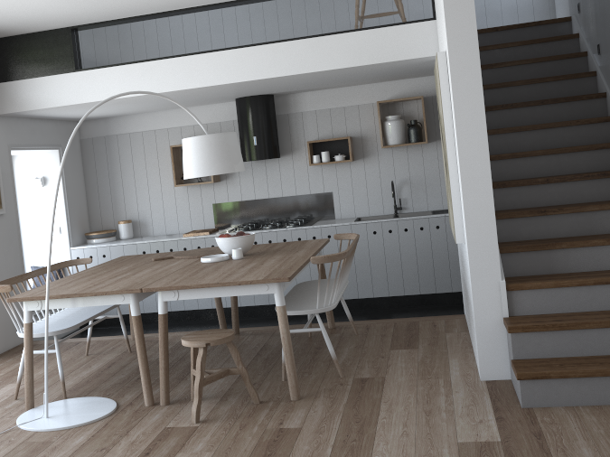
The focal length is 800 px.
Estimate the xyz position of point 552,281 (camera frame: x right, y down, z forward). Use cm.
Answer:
(144, 30, 483)

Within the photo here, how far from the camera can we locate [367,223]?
8.05m

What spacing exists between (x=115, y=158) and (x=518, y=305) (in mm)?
5474

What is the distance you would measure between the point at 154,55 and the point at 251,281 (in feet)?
9.77

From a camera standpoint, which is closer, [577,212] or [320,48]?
[577,212]

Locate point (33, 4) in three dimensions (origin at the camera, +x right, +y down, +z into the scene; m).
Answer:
(-2.08, -1.72, 5.89)

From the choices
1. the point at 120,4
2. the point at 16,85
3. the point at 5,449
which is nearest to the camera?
the point at 5,449

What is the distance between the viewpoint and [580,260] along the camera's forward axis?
16.6 feet

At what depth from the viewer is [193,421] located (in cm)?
460

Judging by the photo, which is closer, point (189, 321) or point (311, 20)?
point (311, 20)

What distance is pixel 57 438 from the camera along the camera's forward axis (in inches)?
179

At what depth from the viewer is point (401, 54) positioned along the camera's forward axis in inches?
257

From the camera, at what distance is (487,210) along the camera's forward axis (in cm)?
483

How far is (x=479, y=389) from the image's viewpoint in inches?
188

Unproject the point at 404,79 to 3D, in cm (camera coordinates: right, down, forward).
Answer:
(103, -156, 839)

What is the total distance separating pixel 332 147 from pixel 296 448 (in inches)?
195

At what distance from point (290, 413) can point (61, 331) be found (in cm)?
178

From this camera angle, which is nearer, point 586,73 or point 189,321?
point 586,73

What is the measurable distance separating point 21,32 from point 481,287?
183 inches

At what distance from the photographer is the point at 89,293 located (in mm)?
4966

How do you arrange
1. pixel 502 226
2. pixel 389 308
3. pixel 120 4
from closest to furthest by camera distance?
pixel 502 226 < pixel 120 4 < pixel 389 308

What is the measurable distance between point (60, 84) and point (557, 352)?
187 inches

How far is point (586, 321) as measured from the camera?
4.56m
